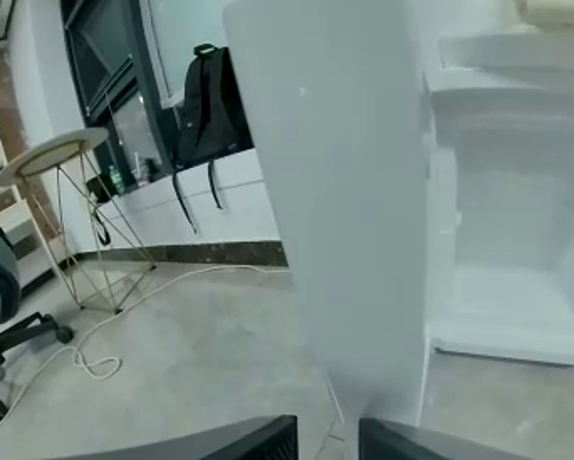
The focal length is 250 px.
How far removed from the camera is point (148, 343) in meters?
0.647

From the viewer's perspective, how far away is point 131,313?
2.859 feet

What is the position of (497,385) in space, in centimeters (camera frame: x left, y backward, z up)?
(-32.0, -25.7, -22.2)

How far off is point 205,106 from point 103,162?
1.419m

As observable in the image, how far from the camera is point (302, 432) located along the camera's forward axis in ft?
0.974

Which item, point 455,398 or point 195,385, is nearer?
point 455,398

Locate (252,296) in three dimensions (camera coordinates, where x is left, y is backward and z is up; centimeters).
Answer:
(10.4, -73.3, -19.1)

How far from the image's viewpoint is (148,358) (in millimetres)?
579

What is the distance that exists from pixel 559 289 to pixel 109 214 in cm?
206.7

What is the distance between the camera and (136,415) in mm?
404

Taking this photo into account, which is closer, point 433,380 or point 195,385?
point 433,380

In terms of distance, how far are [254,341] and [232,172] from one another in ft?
1.761

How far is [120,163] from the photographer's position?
1.935m

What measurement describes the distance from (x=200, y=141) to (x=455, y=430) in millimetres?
1140

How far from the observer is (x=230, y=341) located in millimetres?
558

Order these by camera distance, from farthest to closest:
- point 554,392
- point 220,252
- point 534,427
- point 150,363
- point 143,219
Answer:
1. point 143,219
2. point 220,252
3. point 150,363
4. point 554,392
5. point 534,427

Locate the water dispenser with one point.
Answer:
(544, 128)

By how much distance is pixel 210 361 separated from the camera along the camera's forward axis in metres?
0.509
